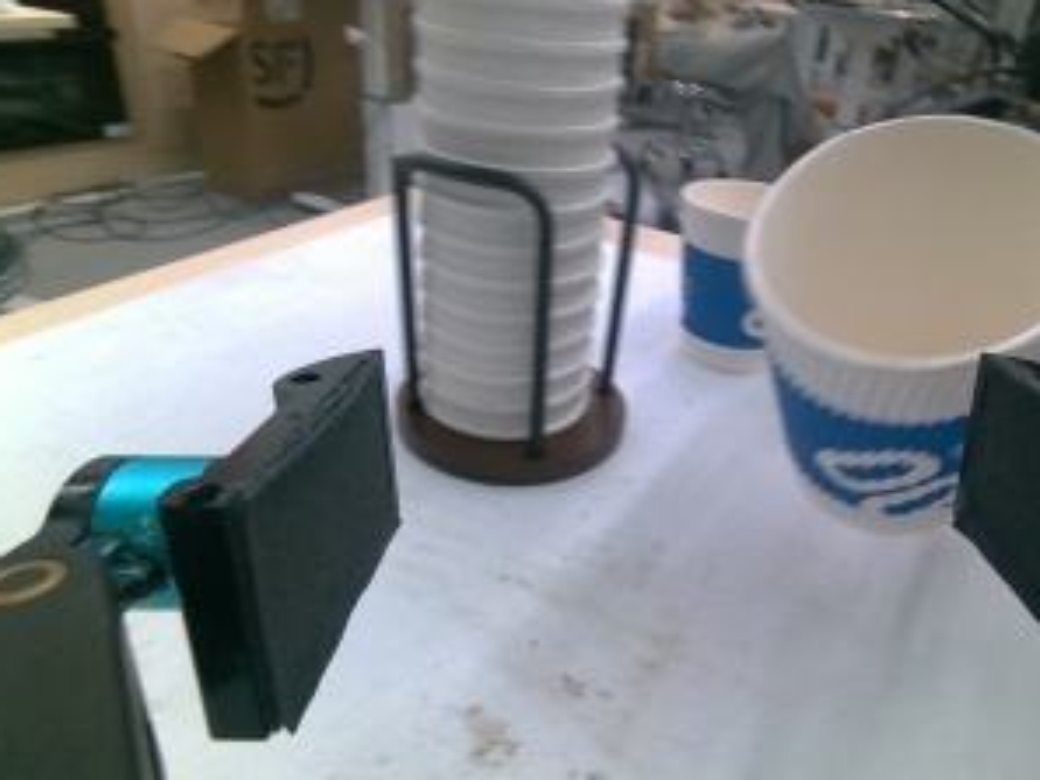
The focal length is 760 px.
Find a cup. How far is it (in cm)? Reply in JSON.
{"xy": [719, 330], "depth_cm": 42.1}
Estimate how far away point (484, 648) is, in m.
0.246
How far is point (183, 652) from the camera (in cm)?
23.4
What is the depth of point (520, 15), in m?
0.256
